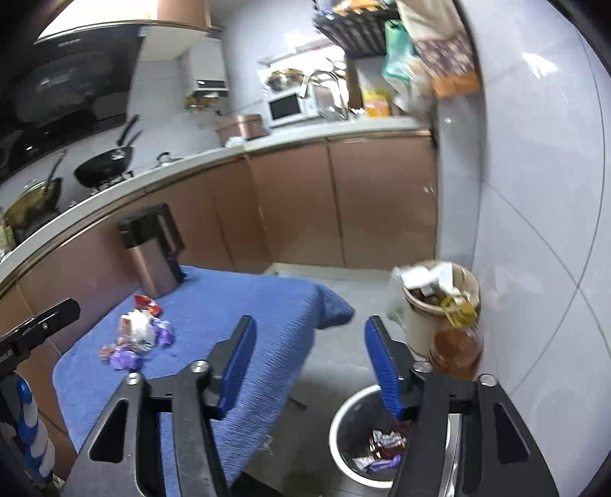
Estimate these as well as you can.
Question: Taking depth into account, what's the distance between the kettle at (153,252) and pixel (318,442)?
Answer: 72.6 cm.

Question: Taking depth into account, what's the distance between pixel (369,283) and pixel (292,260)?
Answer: 44.5 cm.

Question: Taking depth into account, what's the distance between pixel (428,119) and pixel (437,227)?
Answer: 46.0 cm.

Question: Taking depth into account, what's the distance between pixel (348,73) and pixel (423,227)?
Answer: 102.3 cm.

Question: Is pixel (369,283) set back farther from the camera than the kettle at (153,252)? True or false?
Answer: True.

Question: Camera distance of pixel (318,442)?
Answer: 56.0 cm.

